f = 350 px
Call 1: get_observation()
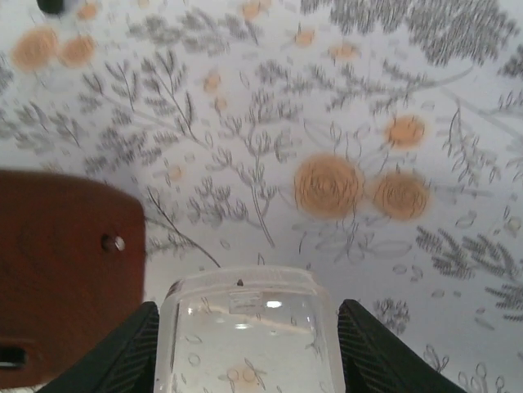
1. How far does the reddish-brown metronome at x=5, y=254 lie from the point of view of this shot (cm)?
12.5
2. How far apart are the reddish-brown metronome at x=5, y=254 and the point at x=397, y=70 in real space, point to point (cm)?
22.5
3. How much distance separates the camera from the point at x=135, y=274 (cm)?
19.8
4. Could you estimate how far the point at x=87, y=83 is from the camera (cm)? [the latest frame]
25.7
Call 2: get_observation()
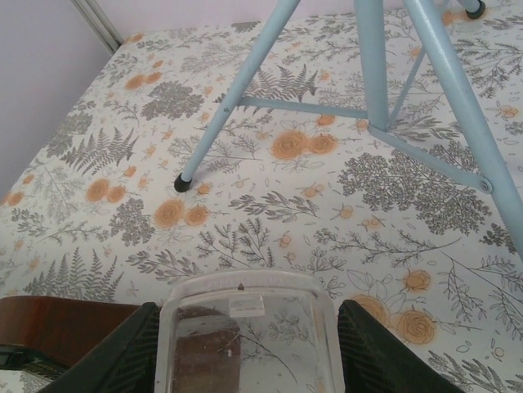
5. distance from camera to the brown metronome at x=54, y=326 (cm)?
17.0
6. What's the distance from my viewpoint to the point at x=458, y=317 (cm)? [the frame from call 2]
28.3
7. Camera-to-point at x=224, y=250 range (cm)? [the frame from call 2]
38.4
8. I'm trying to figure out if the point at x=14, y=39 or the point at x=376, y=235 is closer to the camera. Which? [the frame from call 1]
point at x=376, y=235
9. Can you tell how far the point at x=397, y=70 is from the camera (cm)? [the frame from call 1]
22.0
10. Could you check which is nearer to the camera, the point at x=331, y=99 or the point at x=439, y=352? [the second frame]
point at x=439, y=352
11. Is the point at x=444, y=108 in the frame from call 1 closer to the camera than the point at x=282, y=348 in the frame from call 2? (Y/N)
N
